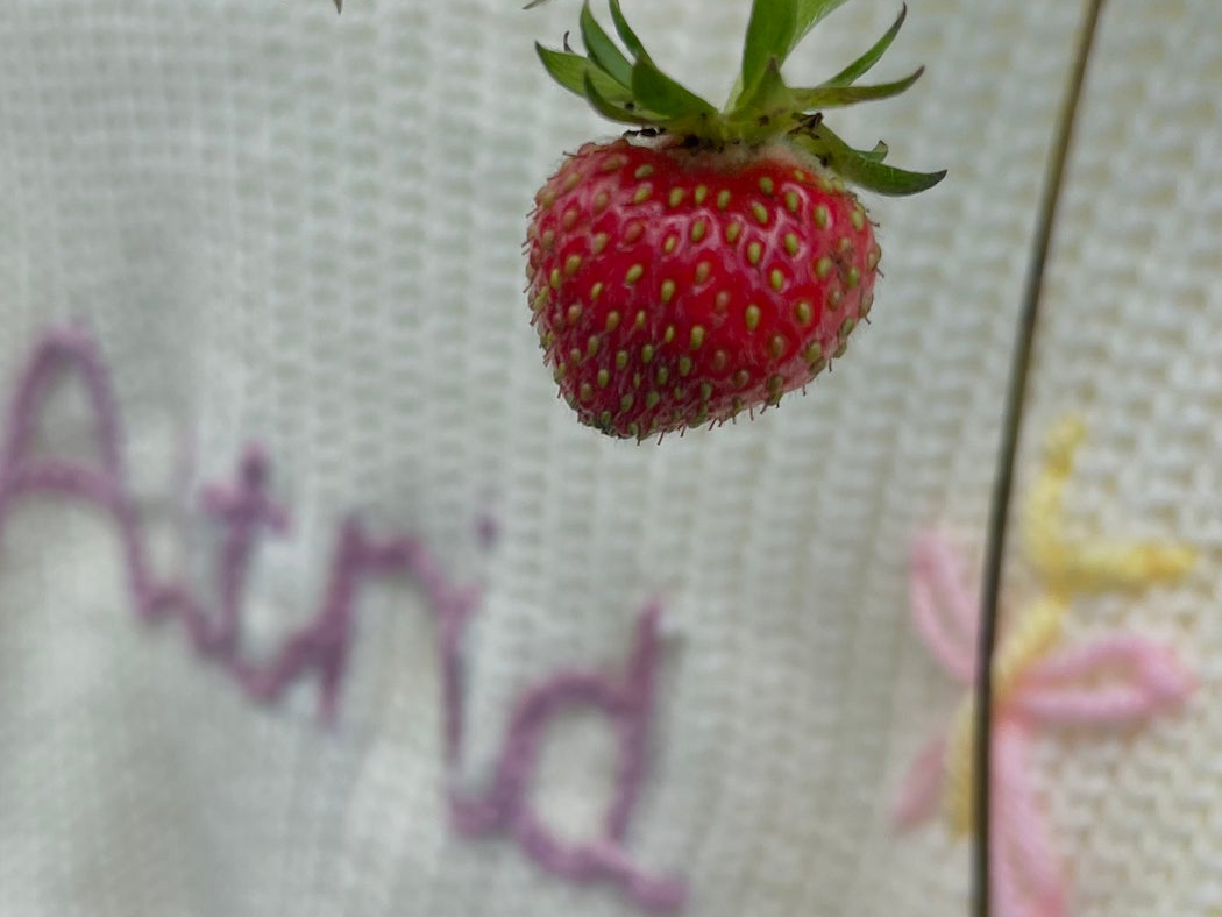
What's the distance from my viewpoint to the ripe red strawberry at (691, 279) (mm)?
201 mm
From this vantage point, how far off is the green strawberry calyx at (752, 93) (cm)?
20 cm
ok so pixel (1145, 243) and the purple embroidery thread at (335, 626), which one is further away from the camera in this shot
the purple embroidery thread at (335, 626)
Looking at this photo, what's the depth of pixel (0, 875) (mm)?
422 mm
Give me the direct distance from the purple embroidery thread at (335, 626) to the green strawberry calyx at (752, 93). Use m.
0.17 m
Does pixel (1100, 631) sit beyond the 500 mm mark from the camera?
nope
